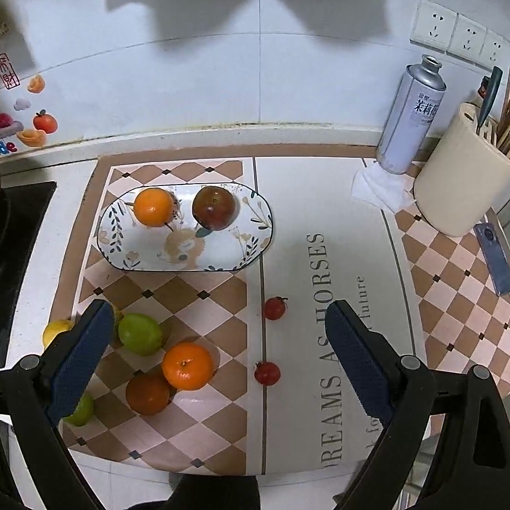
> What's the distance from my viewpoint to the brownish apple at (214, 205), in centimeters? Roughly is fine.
~41 centimeters
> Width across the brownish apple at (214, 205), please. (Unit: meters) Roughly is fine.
~0.07 meters
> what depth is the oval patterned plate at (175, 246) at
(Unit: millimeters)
~437 millimeters
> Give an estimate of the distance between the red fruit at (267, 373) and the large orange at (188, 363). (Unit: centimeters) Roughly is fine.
~10 centimeters
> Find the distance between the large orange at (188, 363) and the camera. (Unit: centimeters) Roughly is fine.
~31 centimeters
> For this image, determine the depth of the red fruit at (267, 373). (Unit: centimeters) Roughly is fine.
~31 centimeters
